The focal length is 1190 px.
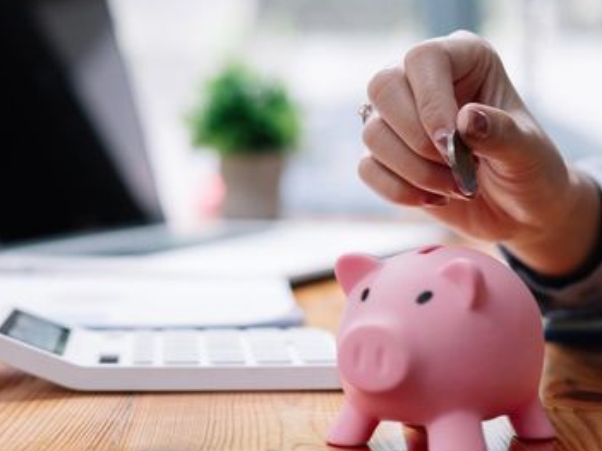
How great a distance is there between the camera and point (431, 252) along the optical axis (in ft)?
1.66

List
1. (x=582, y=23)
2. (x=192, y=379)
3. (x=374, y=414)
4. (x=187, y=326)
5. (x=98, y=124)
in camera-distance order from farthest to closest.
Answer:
(x=582, y=23), (x=98, y=124), (x=187, y=326), (x=192, y=379), (x=374, y=414)

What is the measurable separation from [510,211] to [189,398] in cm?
22

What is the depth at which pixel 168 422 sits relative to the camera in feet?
1.76

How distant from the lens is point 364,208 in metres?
2.45

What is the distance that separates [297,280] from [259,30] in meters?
1.44

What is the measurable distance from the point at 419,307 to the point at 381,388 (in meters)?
0.04

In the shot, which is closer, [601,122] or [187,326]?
[187,326]

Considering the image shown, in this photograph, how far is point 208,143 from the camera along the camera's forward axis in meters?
1.68

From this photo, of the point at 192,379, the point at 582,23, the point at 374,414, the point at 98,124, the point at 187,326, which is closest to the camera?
the point at 374,414

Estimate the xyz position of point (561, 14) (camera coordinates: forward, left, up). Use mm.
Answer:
(2358, -519, 420)

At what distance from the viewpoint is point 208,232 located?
1.39 meters

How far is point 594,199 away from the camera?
2.54 ft

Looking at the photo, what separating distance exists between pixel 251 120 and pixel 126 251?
536 mm

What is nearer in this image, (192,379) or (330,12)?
(192,379)

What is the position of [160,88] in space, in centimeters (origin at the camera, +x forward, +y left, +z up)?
(244, 29, 28)

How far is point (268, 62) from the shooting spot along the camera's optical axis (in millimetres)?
2404

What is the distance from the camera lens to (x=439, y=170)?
595 millimetres

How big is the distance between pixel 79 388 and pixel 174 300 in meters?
0.22

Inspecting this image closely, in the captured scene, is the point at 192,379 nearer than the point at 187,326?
Yes

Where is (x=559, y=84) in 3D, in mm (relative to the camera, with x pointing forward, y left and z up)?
(2375, -519, 282)

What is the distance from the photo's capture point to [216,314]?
771mm

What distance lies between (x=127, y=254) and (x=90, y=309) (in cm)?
39
